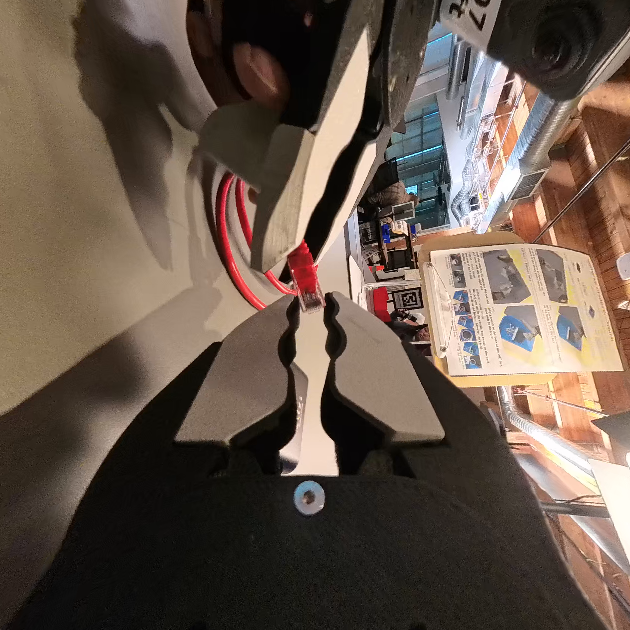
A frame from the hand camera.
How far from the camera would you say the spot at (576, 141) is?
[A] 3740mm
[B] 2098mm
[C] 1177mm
[A] 3740mm
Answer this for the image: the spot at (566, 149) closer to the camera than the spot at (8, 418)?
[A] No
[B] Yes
[A] No
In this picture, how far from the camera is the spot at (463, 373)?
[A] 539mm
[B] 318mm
[A] 539mm
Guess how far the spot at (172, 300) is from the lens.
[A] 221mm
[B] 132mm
[B] 132mm
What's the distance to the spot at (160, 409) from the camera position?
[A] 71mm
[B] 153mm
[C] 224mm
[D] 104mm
[A] 71mm
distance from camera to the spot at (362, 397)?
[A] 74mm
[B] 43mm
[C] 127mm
[A] 74mm
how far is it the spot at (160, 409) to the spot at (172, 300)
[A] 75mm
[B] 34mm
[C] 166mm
[A] 75mm
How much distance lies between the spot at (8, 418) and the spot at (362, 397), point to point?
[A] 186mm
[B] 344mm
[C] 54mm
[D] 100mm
[D] 100mm
